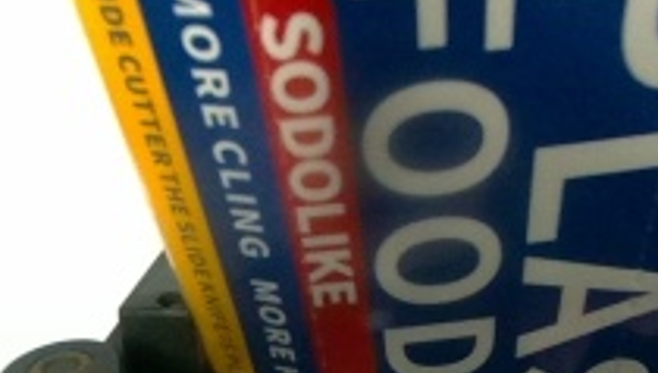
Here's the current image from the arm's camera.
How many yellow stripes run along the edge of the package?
There is one yellow stripe.

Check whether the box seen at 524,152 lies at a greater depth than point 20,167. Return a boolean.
false

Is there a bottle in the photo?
No, there isn't one.

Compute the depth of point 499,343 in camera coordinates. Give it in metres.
0.068 metres

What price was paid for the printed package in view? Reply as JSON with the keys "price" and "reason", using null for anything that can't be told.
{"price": null, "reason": "The photo doesn't show what was paid for the package."}

